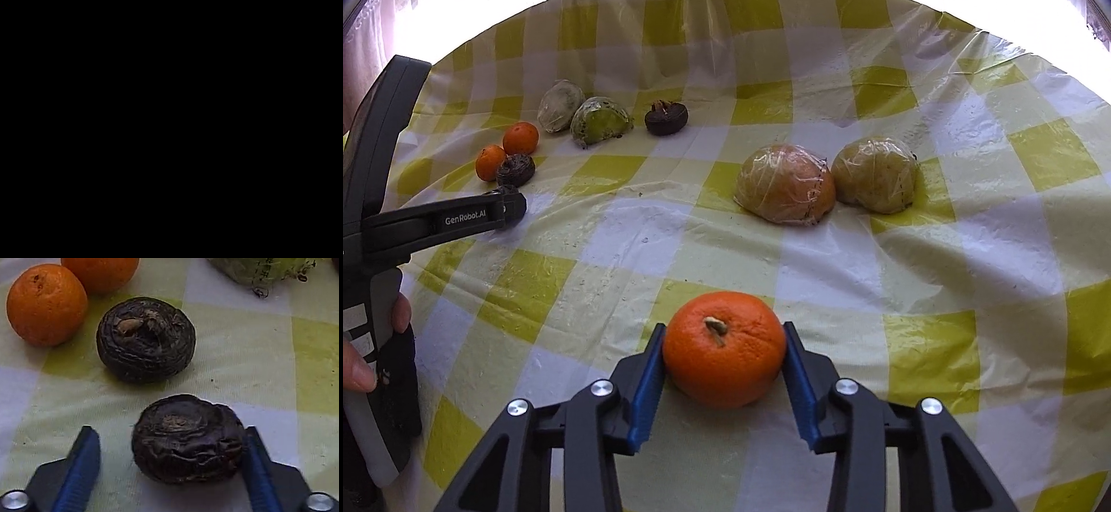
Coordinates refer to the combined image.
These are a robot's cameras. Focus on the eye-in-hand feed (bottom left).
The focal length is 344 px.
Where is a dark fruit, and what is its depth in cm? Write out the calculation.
Location: (188, 447)
Edges: (131, 439), (242, 439)
Span in the image = 242 − 131 = 111 px
Physical span ≈ 3.6 cm
Distance = focal length × physical span / span in the image = 344 × 3.6 / 111 = 11.2 cm
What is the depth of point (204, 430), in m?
0.106
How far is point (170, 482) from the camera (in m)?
0.105
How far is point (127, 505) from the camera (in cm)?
11.4
